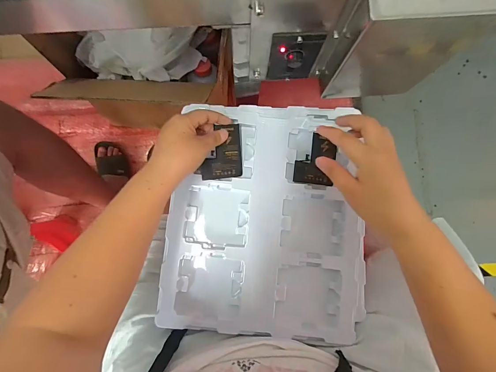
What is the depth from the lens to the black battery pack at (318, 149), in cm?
42.6
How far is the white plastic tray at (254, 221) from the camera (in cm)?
41.4
